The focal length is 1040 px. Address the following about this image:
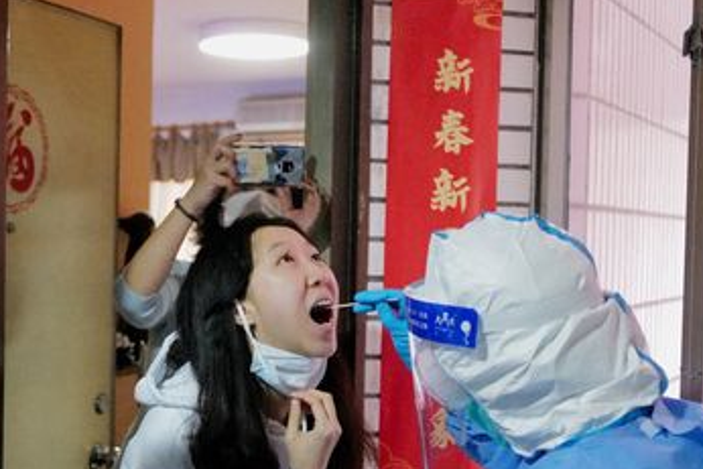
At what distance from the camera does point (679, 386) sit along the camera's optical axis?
8.68 feet

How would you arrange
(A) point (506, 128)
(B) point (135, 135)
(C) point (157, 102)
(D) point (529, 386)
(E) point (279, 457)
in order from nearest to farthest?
(D) point (529, 386) → (E) point (279, 457) → (A) point (506, 128) → (B) point (135, 135) → (C) point (157, 102)

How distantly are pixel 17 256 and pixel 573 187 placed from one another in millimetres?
1632

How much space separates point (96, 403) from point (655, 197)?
1809mm

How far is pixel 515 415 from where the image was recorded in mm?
1581

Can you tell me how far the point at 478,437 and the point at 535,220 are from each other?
361mm

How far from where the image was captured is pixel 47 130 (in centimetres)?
312

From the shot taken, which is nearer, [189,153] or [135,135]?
[135,135]

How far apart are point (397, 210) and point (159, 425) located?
3.70 ft

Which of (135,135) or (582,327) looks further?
(135,135)

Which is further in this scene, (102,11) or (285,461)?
(102,11)

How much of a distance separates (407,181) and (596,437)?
4.88 feet

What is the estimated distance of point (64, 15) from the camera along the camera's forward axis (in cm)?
318

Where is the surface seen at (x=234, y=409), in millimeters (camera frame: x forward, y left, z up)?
(2029, 230, -344)

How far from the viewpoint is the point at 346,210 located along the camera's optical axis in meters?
2.92

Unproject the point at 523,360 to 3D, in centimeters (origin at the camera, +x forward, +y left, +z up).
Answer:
(154, -24, -18)

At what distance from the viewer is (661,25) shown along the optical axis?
10.3ft

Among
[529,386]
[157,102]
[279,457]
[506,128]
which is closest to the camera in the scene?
[529,386]

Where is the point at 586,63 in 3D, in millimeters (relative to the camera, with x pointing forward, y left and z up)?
(3166, -669, 492)

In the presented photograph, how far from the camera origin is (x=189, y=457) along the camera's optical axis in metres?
1.95

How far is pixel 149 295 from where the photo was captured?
8.81 feet

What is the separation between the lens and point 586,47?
3157 mm

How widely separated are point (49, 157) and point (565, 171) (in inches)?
60.2
